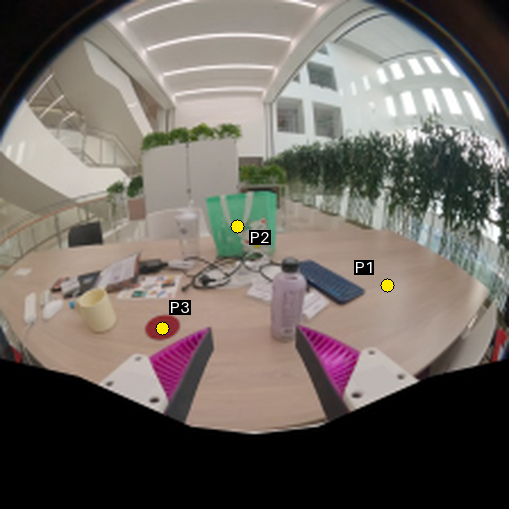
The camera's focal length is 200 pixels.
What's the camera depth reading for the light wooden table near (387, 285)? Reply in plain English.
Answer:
The camera is 56.3 cm from the light wooden table near (387, 285).
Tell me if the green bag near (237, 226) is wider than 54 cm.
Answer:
No.
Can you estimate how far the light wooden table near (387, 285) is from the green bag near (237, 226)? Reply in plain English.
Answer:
Best guess: 59.7 cm.
